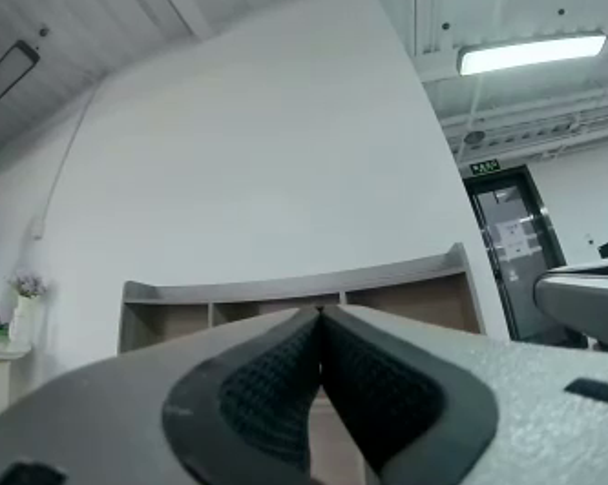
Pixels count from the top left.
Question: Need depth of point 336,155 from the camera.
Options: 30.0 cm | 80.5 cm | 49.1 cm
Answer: 80.5 cm

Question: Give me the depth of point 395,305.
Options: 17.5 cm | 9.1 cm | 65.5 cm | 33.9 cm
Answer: 65.5 cm

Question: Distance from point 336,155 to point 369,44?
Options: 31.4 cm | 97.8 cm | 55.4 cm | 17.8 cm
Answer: 55.4 cm

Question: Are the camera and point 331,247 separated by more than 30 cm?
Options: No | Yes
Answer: Yes

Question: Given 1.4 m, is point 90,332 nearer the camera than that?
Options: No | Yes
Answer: Yes

